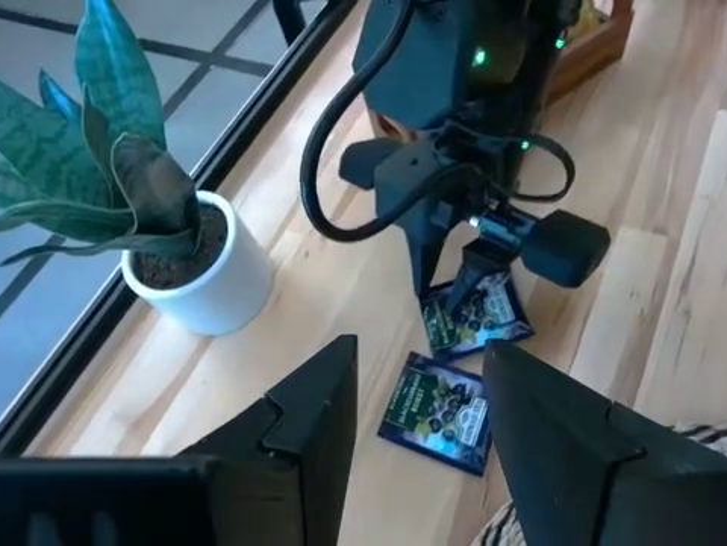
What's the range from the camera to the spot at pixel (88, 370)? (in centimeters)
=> Roughly 42.6 cm.
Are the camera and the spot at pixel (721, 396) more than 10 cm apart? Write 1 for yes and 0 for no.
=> 1
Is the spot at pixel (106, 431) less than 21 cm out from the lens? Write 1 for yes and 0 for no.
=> 0
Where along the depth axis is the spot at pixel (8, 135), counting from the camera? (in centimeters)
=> Roughly 27.9 cm.
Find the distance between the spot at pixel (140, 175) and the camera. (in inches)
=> Roughly 9.8 in.
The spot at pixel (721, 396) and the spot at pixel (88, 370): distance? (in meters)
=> Roughly 0.482 m.
